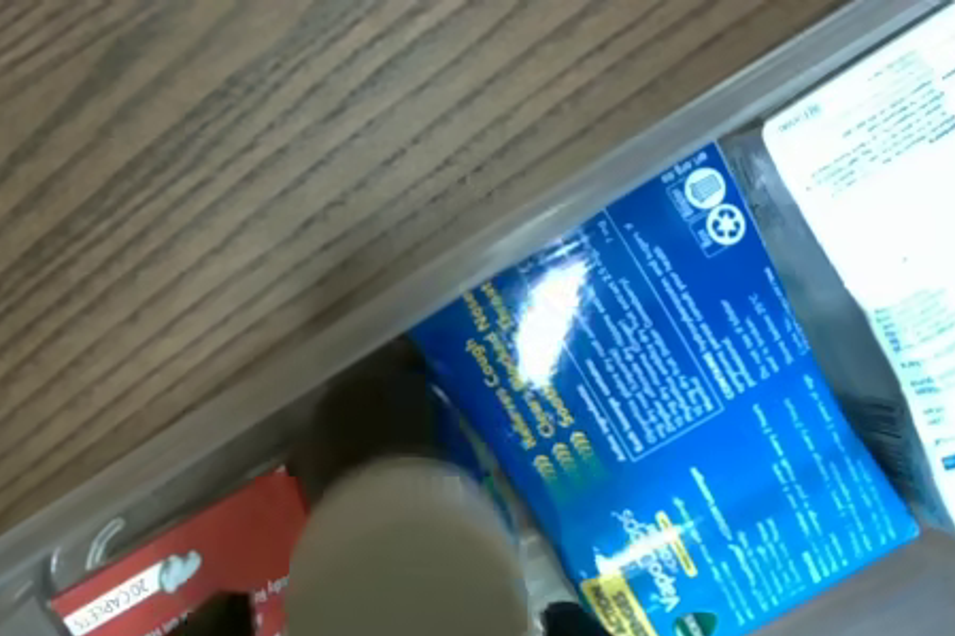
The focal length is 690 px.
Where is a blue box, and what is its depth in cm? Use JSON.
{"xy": [620, 358], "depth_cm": 15.6}
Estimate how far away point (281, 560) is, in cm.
16.5
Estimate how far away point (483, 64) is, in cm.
18.1
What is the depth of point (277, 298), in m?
0.190
